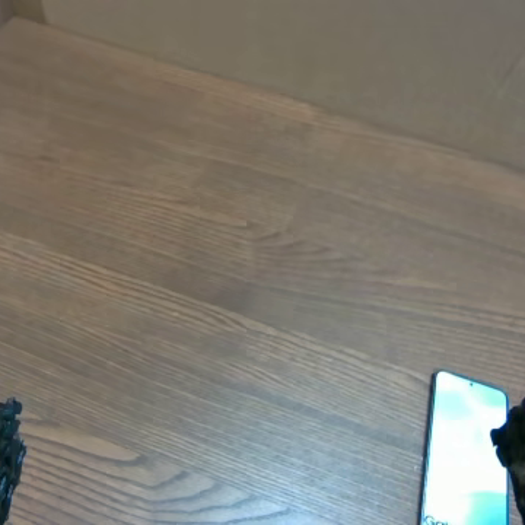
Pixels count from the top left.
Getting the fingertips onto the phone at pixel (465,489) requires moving 7.8 inches to the right, 11.8 inches down and 8.7 inches forward.
